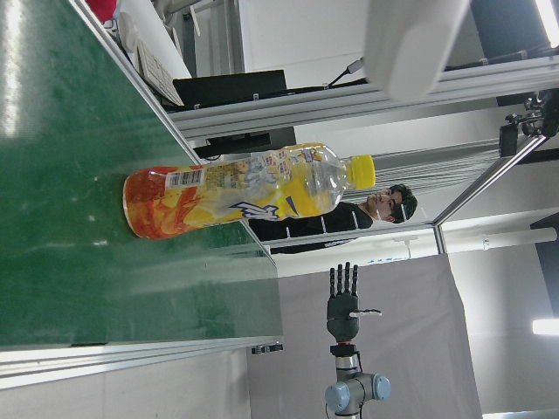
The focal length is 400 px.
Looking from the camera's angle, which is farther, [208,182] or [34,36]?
[208,182]

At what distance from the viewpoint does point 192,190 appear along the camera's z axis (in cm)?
34.3

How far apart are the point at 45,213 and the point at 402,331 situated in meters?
1.686

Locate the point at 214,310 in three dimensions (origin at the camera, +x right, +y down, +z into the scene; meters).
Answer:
(-0.099, 0.150, 0.601)

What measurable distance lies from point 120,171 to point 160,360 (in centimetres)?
18.6

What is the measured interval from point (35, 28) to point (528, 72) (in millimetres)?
798

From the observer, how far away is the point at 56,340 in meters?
0.237

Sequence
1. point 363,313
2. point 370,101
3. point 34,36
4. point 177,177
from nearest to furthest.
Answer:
point 34,36, point 177,177, point 370,101, point 363,313

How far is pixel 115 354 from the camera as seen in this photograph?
304mm

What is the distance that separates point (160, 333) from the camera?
393 mm

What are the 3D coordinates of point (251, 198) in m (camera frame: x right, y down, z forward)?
(-0.024, -0.009, 0.340)

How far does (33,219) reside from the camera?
9.11 inches

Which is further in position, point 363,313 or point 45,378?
point 363,313

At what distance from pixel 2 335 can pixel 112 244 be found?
0.125 meters

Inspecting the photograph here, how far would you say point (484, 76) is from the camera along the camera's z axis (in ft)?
2.465

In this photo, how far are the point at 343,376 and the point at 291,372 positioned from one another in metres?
0.442

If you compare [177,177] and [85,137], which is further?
[177,177]

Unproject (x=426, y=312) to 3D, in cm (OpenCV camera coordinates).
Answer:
(62.1, 43.7, 171.5)

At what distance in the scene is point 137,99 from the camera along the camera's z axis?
1.337 feet

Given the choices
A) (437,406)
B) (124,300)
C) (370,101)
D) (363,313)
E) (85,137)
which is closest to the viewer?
(85,137)

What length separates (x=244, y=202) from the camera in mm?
341

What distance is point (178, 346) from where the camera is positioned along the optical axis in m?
0.441

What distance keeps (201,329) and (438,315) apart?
1439mm
